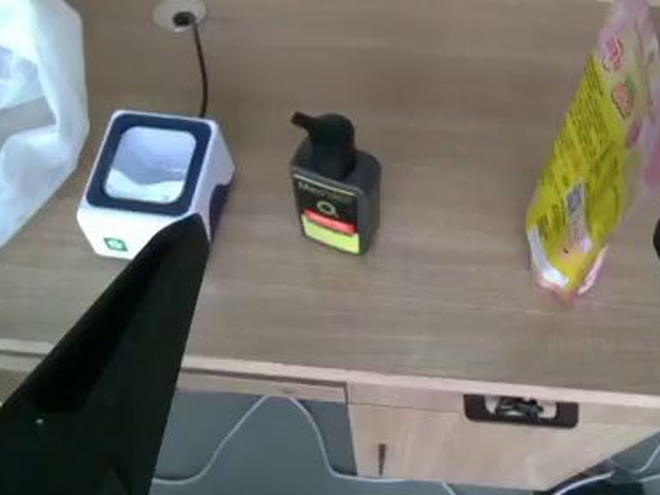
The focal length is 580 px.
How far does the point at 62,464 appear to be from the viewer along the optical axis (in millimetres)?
72

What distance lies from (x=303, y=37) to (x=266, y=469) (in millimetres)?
783

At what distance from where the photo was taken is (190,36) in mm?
648

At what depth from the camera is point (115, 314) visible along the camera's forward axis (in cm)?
9.5

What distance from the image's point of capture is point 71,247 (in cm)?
51.9

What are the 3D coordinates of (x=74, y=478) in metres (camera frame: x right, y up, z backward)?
(-0.031, -0.028, -0.072)

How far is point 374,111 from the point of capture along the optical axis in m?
0.588

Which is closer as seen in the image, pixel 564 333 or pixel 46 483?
pixel 46 483

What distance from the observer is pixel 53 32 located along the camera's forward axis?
0.547 m

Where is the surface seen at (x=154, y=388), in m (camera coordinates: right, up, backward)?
(-0.029, -0.023, -0.096)

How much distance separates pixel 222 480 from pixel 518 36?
0.901 metres

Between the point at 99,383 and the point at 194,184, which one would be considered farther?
the point at 194,184

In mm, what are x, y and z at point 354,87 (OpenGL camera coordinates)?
(26, 168, -607)

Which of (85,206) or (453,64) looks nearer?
(85,206)

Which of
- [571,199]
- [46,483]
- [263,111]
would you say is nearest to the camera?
[46,483]

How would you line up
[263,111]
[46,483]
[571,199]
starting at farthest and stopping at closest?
[263,111] > [571,199] > [46,483]

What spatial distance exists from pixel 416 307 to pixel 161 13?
1.480 feet

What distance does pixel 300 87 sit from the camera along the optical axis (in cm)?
60.8

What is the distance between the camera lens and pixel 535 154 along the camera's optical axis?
0.557m

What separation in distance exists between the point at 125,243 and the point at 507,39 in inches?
18.16

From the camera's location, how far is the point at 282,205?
1.753ft

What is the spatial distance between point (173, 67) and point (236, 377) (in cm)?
33.8

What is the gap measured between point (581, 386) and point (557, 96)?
31.7 centimetres
